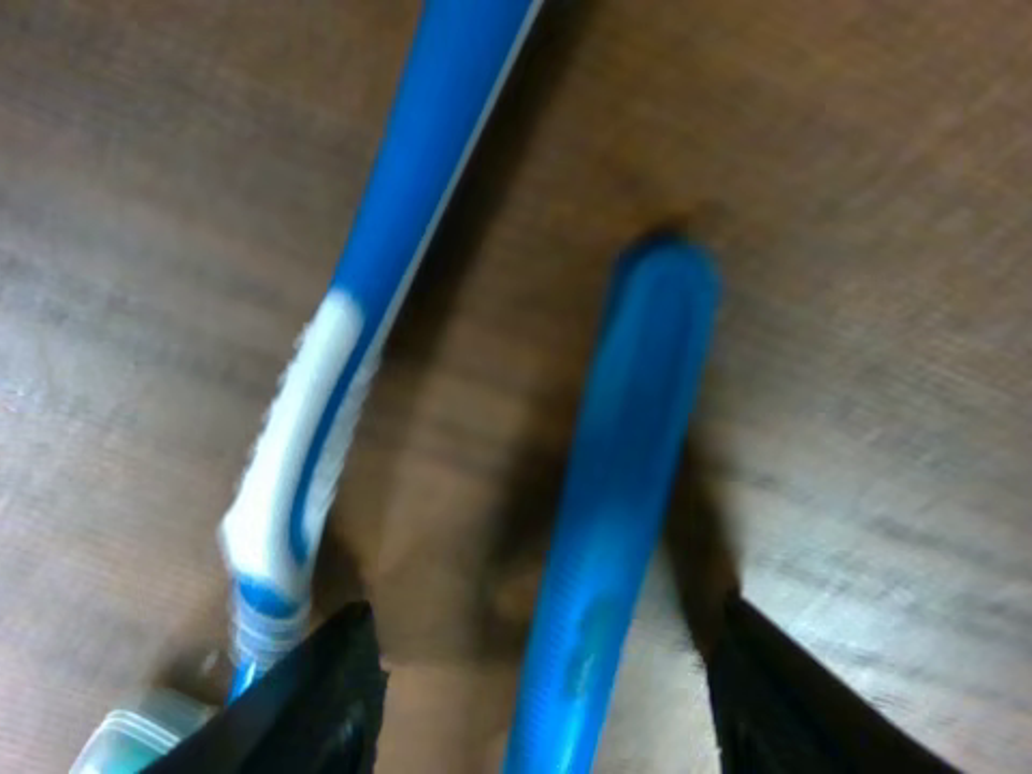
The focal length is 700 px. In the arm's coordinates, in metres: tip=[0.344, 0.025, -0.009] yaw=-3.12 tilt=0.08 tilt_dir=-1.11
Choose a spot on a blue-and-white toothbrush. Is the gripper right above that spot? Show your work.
Blue-and-white toothbrush: at (276, 560)
Where the gripper would land: (545, 635)
Offset right in the picture ≈ -0.031 m
Offset up in the picture ≈ 0.018 m
Picture right, in the arm's axes = (cos(yaw), sin(yaw)) = (cos(-3.12), sin(-3.12)) = (-1.000, -0.022)
Picture up, in the arm's axes = (-sin(yaw), cos(yaw)) = (0.022, -1.000)
Move = offset right × picture right + offset up × picture up = -0.031 × (-1.000, -0.022) + 0.018 × (0.022, -1.000) = (0.031, -0.017) m
Goal = tip + move = (0.344, 0.025) + (0.031, -0.017) = (0.375, 0.008) m
Distance to move = √(0.031² + (-0.017)²) = 0.035 m
Lined up (within 0.02 m)? 0.035 ≥ 0.02, so no
